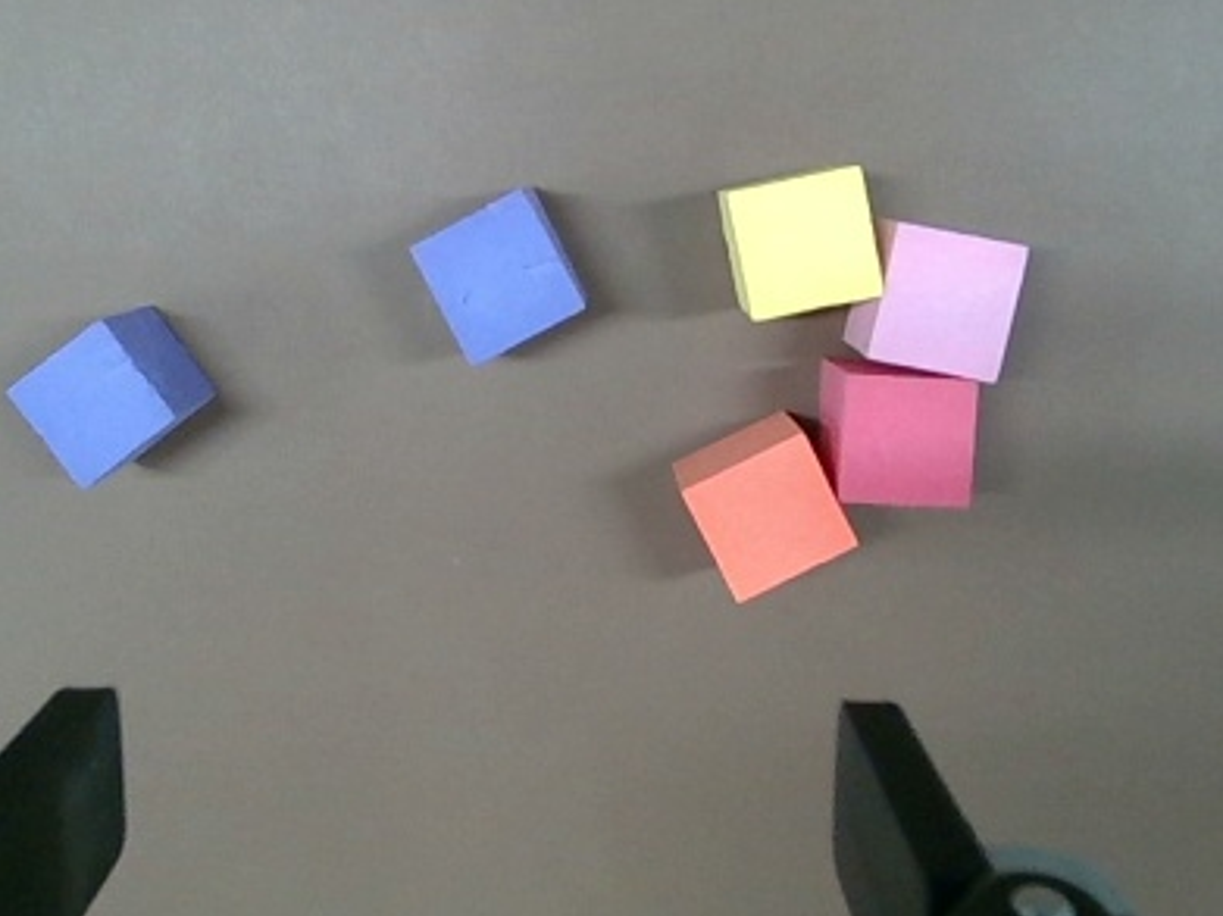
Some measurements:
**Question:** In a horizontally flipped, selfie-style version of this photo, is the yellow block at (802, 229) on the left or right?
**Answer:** left

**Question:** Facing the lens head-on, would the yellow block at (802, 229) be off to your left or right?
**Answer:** left

